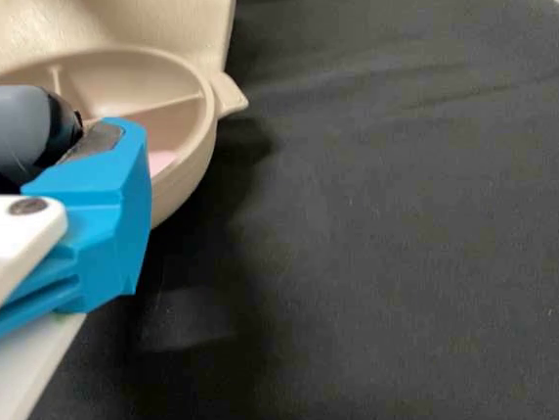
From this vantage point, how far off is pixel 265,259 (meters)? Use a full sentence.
Relative to the camera, pixel 265,259 sits at a depth of 0.215 m.
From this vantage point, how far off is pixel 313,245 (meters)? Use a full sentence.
Relative to the camera, pixel 313,245 sits at a depth of 0.219 m.
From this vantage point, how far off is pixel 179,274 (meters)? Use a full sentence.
Relative to the camera, pixel 179,274 sits at a depth of 0.215 m.
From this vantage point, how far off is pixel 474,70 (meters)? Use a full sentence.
Relative to the camera, pixel 474,70 sits at a depth of 0.318 m.
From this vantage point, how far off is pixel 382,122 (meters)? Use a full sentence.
Relative to the camera, pixel 382,122 sits at a depth of 0.286 m.
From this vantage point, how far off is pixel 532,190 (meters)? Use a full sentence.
Relative to the camera, pixel 532,190 sits at a depth of 0.229 m.
